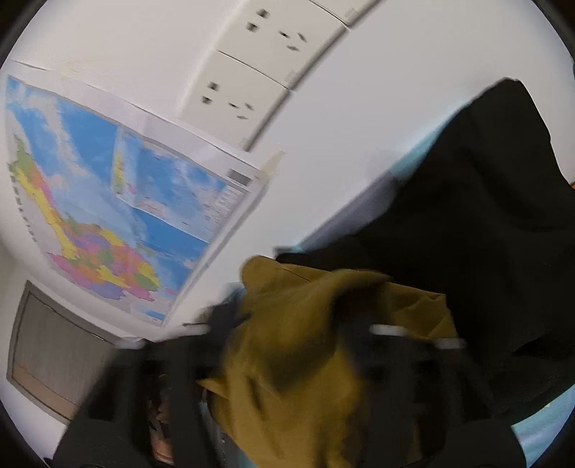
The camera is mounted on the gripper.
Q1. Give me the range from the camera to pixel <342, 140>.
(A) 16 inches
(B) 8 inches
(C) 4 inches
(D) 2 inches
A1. (B) 8 inches

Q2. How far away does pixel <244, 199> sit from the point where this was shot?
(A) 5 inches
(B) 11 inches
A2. (B) 11 inches

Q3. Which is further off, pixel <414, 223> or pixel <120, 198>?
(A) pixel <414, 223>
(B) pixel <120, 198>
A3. (B) pixel <120, 198>

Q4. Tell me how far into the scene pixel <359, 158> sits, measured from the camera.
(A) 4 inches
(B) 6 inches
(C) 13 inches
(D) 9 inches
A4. (D) 9 inches

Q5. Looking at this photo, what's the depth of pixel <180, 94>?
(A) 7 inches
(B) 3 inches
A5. (A) 7 inches

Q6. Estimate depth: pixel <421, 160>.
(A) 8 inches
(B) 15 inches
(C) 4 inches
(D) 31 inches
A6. (A) 8 inches

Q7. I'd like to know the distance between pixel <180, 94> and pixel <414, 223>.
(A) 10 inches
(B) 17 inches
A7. (A) 10 inches

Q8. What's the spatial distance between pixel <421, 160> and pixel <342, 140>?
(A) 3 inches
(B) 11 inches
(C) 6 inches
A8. (A) 3 inches

